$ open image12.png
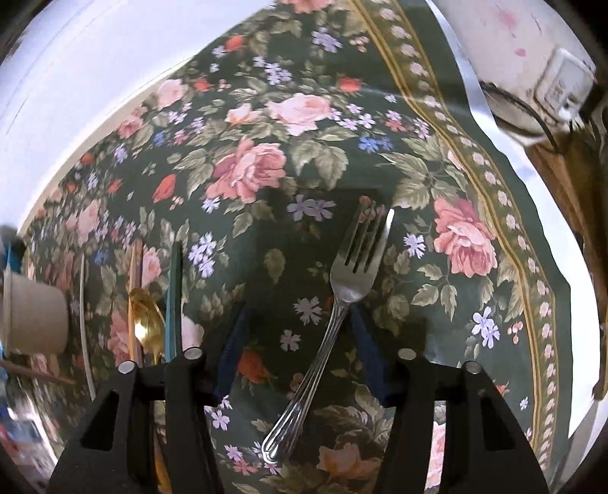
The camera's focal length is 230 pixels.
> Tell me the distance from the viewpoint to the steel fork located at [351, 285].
0.119 m
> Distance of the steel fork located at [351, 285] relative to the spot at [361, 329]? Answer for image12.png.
0.028 m
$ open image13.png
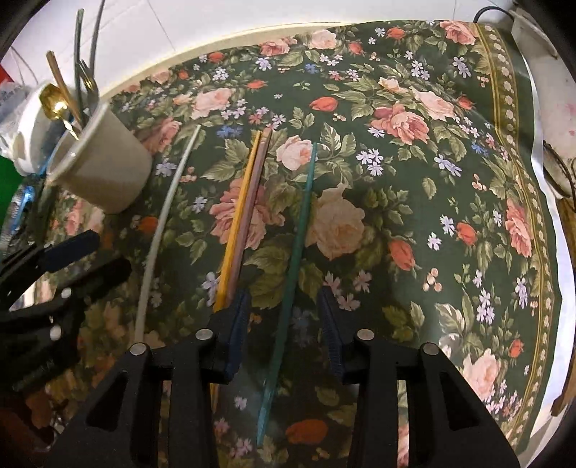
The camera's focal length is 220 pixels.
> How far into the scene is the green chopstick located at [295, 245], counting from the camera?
0.150 m
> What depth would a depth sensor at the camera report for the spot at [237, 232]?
0.159 m
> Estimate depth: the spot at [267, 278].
0.147 m
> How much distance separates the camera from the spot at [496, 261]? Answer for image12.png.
0.115 m
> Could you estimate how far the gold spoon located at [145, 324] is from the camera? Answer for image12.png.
0.129 m
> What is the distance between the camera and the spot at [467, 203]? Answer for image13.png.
0.131 m
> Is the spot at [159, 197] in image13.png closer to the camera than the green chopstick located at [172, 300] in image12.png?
No
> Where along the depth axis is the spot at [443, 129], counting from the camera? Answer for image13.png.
0.161 m
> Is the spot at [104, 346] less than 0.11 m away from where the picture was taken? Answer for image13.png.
No
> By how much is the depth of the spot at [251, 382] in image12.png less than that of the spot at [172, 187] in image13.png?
0.067 m
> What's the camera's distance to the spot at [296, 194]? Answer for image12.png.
0.147 m
